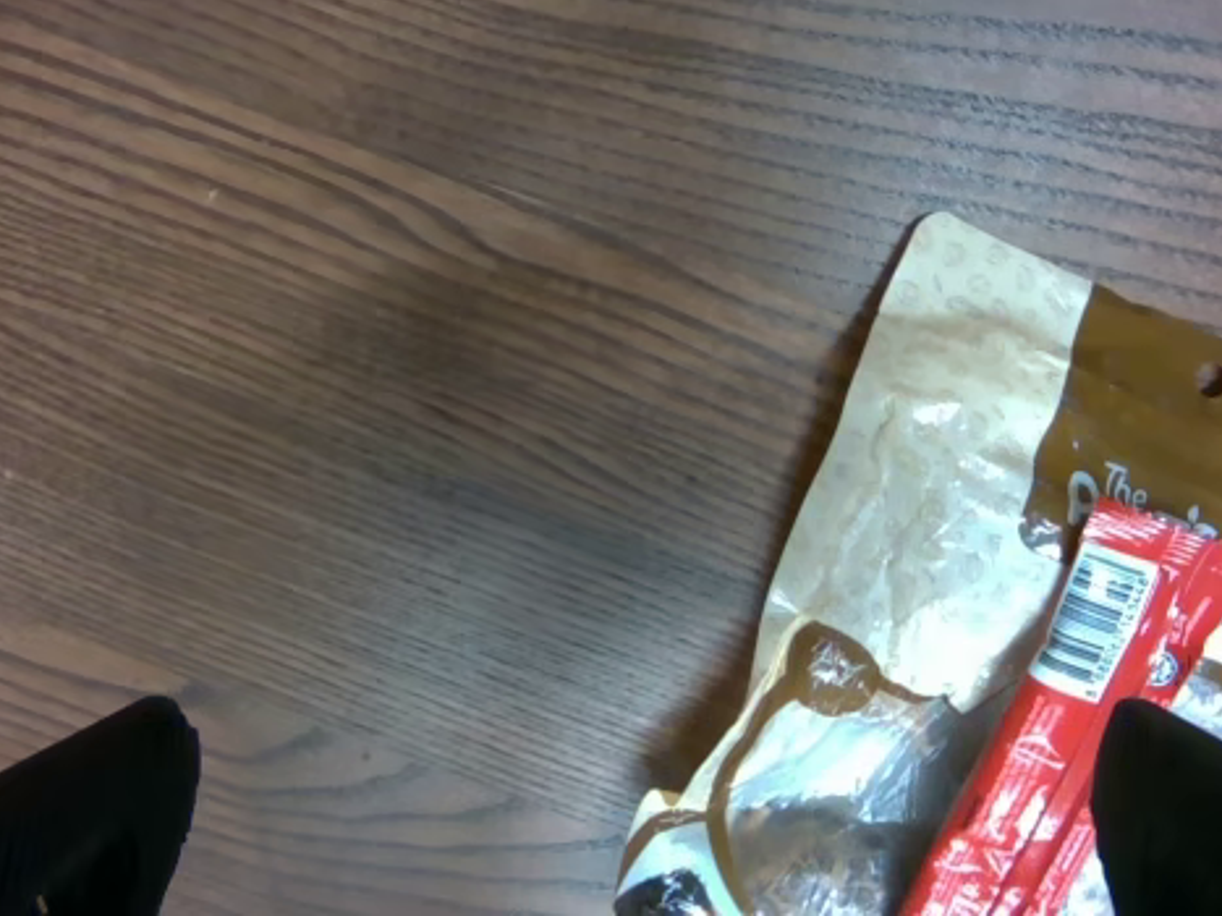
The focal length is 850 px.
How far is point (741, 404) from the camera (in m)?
0.211
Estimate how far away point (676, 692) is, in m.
0.235
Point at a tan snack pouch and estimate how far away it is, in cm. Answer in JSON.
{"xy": [1042, 396], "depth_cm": 19.3}
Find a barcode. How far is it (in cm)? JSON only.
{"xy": [1108, 592], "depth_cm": 17.7}
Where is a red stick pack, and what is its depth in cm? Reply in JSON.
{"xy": [1160, 579], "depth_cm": 17.5}
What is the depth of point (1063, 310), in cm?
19.5
